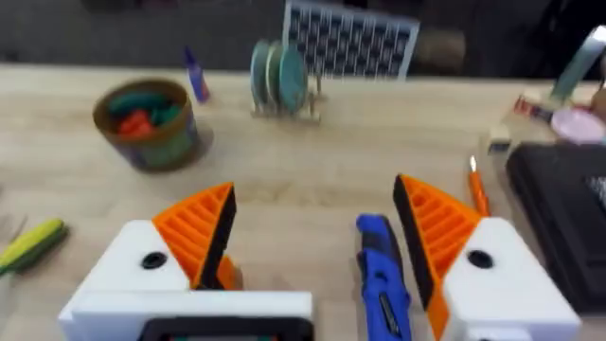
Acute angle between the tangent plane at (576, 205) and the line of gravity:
88°
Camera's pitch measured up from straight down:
38°
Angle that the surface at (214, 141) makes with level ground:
0°
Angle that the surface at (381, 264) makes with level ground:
8°
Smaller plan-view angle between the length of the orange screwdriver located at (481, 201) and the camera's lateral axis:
83°
